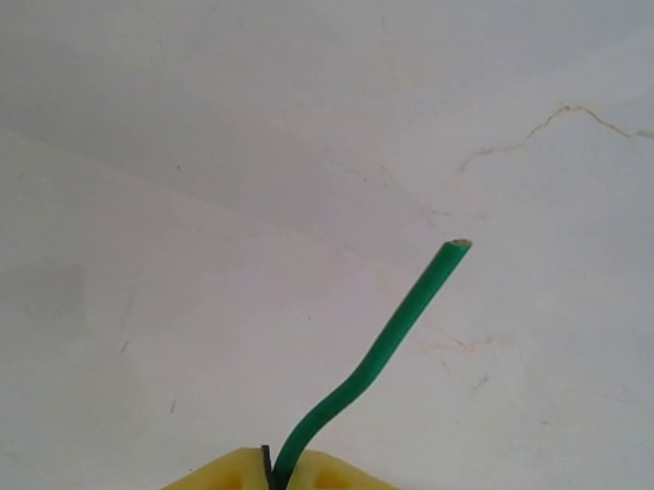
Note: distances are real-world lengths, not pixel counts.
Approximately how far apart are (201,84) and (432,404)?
0.134 meters

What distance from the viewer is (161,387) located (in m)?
0.166

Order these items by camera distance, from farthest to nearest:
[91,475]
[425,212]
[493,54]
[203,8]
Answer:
[493,54], [425,212], [203,8], [91,475]

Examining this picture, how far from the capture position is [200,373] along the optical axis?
17.2 cm

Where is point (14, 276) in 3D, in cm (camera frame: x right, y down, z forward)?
(-8.4, 0.8, 15.0)

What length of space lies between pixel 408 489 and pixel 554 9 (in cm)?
20.0

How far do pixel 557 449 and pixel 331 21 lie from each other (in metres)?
0.183

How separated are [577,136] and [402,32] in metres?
0.090

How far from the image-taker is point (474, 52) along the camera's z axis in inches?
9.15

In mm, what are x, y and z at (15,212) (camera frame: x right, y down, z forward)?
(-85, -9, 152)

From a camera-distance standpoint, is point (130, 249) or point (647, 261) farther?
point (647, 261)

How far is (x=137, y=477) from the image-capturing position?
160mm

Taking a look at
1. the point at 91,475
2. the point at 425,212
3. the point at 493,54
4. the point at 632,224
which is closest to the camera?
the point at 91,475

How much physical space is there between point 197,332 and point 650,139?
8.72 inches

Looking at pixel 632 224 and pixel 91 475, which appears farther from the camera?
pixel 632 224

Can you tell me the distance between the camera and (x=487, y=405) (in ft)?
0.724

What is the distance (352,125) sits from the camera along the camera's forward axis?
204mm

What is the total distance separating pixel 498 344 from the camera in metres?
0.225

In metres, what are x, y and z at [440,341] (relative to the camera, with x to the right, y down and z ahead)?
(0.040, 0.035, 0.213)

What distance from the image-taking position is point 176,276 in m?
0.171

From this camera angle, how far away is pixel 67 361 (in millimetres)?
155

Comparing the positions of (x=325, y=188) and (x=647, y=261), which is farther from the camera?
(x=647, y=261)

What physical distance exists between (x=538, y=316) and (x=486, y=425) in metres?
0.048
